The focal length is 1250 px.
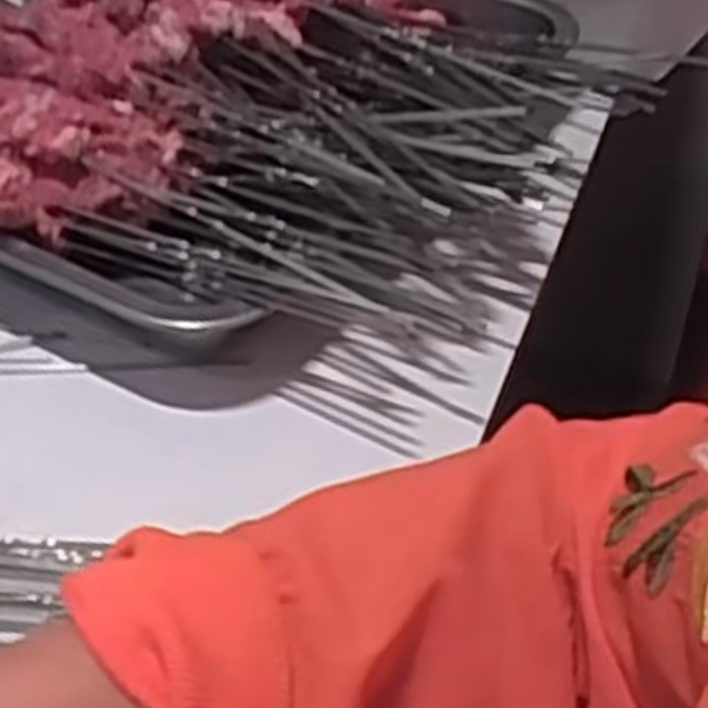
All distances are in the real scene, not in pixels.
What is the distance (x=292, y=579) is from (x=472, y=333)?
0.23 metres

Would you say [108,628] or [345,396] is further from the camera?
[345,396]

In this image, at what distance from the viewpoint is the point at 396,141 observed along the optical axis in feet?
1.78

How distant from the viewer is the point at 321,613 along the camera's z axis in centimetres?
33.0

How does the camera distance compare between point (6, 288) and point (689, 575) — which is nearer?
point (689, 575)

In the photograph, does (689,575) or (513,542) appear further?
(513,542)

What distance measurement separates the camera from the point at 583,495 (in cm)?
36.7

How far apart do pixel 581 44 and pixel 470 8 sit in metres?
0.11

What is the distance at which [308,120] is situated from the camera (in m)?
0.56

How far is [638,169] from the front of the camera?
114.5 cm

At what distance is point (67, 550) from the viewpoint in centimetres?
43.4

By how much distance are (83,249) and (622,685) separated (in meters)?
0.28

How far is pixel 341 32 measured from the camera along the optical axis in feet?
2.03

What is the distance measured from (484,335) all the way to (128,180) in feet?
0.56

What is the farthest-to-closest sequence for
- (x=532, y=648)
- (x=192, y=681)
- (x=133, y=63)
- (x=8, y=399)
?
(x=133, y=63) → (x=8, y=399) → (x=532, y=648) → (x=192, y=681)

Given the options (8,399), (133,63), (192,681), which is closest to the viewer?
(192,681)

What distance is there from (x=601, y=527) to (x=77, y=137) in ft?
1.00

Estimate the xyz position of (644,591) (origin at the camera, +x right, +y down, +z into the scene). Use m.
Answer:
(0.078, 0.064, 0.333)

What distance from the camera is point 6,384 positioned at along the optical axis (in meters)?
0.51

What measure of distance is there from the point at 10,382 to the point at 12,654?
21.6cm

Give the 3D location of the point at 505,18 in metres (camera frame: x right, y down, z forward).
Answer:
(0.091, -0.200, 0.752)

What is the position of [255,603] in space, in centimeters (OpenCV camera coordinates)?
(-2.6, 6.7, 33.2)

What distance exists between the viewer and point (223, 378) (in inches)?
20.31
